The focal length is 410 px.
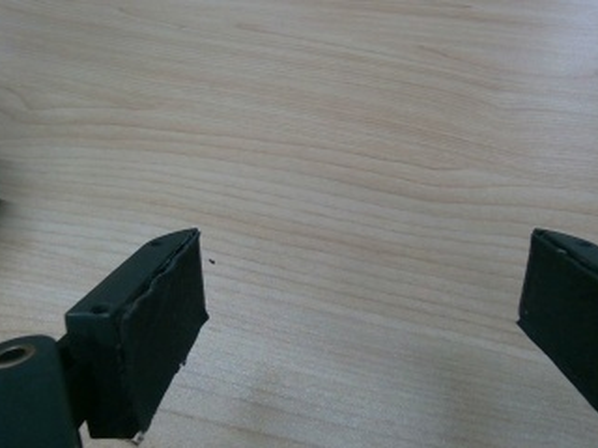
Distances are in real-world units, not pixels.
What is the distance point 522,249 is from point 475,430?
6.7 centimetres

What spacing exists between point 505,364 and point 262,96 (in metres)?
0.165

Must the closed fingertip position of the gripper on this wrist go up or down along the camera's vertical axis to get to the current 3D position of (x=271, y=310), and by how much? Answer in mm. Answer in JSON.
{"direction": "down", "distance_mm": 23}

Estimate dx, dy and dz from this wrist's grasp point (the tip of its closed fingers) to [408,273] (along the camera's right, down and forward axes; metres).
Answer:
(0.022, 0.011, 0.030)

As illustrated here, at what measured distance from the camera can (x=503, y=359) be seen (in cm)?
12.0

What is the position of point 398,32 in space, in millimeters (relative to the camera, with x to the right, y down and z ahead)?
(60, -116, 240)

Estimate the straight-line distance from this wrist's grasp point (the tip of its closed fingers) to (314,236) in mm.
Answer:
45

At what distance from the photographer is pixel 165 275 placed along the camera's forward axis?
0.079 m

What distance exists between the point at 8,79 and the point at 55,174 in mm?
97

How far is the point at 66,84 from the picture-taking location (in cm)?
23.2

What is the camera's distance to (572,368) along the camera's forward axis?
7.6cm

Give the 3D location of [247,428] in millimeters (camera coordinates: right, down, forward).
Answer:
(-14, 58, 116)

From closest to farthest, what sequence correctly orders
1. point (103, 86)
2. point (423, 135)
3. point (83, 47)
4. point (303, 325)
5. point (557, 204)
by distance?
point (303, 325) → point (557, 204) → point (423, 135) → point (103, 86) → point (83, 47)

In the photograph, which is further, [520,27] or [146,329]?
[520,27]

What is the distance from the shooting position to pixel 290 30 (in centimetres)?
25.1

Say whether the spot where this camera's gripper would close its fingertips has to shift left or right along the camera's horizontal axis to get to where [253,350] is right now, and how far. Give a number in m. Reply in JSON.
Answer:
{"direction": "left", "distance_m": 0.031}

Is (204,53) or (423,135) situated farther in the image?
(204,53)

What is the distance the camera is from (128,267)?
7.9 cm

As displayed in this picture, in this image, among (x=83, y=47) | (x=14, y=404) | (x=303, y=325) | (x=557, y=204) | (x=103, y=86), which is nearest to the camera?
(x=14, y=404)

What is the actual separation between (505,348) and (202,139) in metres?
0.153

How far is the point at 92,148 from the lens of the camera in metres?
0.197

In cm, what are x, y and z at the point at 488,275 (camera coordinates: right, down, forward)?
(6.7, 1.8, 13.8)

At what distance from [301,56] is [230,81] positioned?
0.143 ft

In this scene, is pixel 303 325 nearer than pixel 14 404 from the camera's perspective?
No

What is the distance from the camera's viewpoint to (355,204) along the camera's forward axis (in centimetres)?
16.3

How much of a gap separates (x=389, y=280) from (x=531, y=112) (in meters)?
0.119

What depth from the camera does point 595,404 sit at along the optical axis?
0.232 ft
